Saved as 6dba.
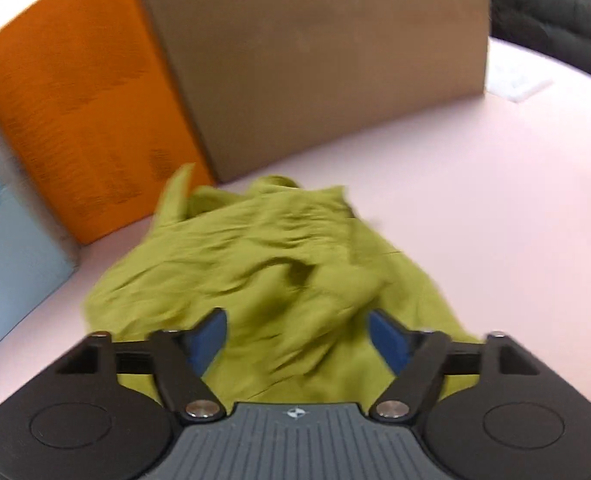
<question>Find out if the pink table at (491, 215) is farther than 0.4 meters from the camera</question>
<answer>No</answer>
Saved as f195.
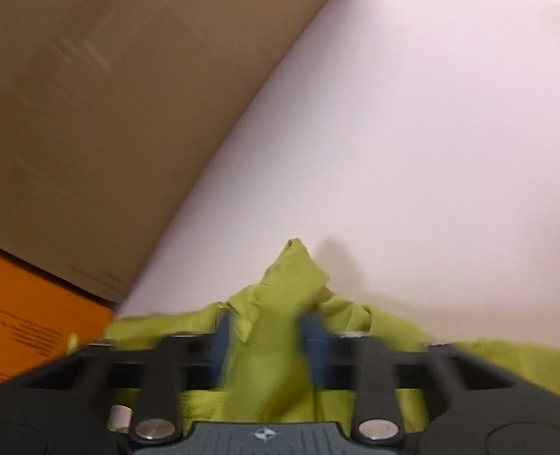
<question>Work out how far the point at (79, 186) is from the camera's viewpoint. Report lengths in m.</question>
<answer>0.226</answer>
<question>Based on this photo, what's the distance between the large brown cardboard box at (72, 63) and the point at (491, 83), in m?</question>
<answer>0.302</answer>
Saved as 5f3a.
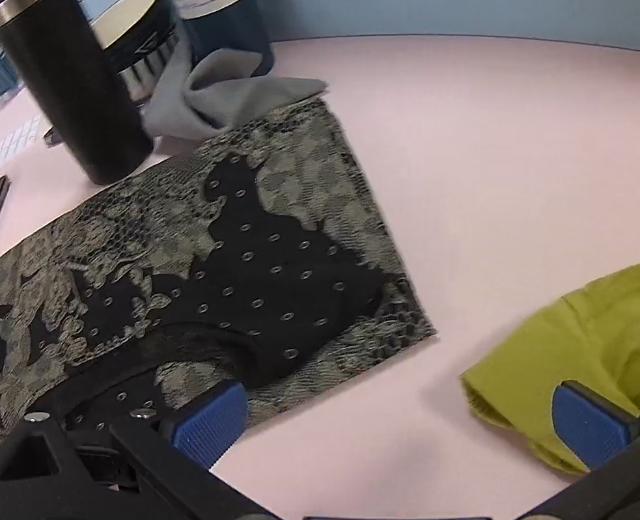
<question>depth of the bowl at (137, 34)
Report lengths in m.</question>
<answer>0.391</answer>
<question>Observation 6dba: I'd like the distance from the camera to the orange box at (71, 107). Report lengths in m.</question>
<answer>0.242</answer>
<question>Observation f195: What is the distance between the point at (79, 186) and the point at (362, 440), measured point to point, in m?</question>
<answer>0.232</answer>
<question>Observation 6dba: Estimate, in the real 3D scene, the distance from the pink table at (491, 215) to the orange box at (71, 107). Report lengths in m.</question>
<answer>0.416</answer>
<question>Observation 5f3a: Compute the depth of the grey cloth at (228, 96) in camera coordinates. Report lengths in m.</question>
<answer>0.344</answer>
